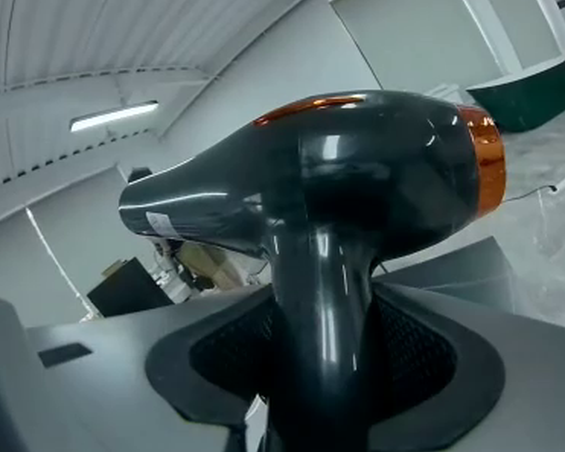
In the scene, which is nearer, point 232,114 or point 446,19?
point 446,19

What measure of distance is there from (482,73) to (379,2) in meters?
1.619

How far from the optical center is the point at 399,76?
2.223 m

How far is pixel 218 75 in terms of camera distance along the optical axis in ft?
10.605

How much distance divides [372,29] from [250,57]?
1.833m

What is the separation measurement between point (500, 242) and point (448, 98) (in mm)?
1622

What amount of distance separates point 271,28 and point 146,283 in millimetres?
3355

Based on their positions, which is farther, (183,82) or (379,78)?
(183,82)

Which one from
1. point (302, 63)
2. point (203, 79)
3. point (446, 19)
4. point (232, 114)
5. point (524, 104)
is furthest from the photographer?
point (232, 114)

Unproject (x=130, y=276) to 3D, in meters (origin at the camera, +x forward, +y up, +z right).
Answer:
(1.427, -0.350, -0.970)

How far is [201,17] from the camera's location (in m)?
1.892

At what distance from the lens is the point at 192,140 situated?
415.6cm

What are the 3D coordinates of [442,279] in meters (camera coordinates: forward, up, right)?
(0.384, -0.118, 0.299)

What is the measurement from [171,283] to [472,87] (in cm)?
517.6

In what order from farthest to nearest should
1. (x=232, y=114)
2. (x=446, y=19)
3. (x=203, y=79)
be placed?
(x=232, y=114), (x=203, y=79), (x=446, y=19)

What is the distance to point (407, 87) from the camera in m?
2.253

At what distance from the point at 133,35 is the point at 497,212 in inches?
137.80

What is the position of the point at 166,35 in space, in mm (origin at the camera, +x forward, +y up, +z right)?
(1916, 1947, -1388)

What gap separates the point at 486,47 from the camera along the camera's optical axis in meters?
1.521

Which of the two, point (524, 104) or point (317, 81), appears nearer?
point (524, 104)

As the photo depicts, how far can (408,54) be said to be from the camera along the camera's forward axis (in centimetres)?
201.5

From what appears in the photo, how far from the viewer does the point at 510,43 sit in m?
1.270

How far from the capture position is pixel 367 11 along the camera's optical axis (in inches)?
75.91
